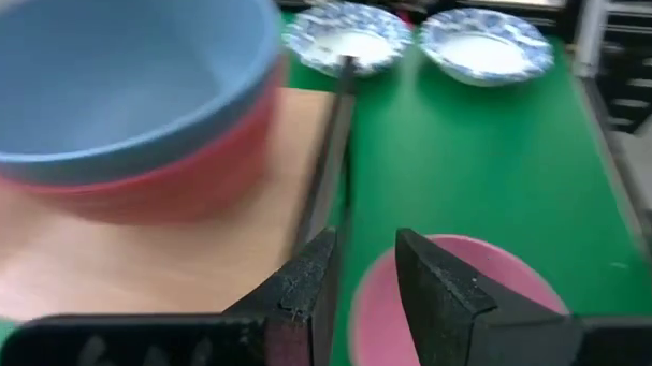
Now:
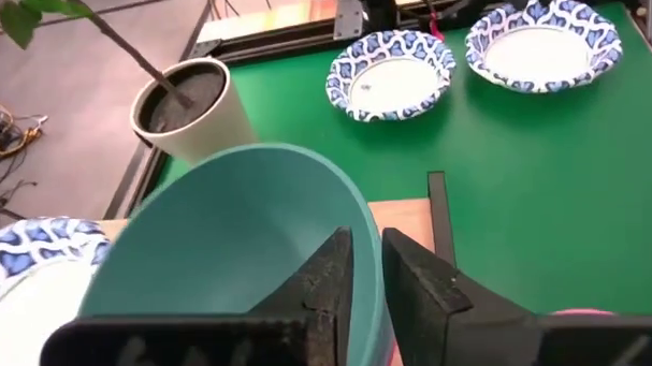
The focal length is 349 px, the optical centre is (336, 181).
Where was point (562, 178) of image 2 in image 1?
[478, 154]
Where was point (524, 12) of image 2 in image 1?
[480, 20]
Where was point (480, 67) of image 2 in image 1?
[430, 48]
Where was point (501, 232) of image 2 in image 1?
[413, 186]
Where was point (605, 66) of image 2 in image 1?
[537, 71]
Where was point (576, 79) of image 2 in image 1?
[510, 75]
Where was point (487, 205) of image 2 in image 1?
[407, 163]
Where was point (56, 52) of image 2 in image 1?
out of view
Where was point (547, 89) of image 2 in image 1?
[483, 77]
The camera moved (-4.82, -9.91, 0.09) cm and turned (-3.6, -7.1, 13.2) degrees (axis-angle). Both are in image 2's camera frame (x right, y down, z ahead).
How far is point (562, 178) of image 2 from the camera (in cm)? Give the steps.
Match in image 1: (478, 154)
Lens distortion: small
With the camera's turn undone = (478, 154) rotated by (3.6, 7.1, -13.2) degrees = (519, 90)
Disparity in y = 90 - 178 = -88 px
Pixels from centre = 90 - 181 = -91 px
Depth = (focal length * move down - pixels from centre * move ahead) / disparity = (349 * (-9.91) - (-91) * 0.09) / (-88) = (-3458.59 - (-8.19)) / (-88) = -3450.4 / (-88) = 39.2 cm
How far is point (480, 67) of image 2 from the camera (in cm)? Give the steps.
Match in image 1: (430, 48)
Lens distortion: small
With the camera's turn undone = (430, 48) rotated by (3.6, 7.1, -13.2) degrees = (443, -8)
Disparity in y = -8 - 67 = -75 px
Pixels from centre = -8 - 181 = -189 px
Depth = (focal length * move down - pixels from centre * move ahead) / disparity = (349 * (-9.91) - (-189) * 0.09) / (-75) = (-3458.59 - (-17.01)) / (-75) = -3441.58 / (-75) = 45.9 cm
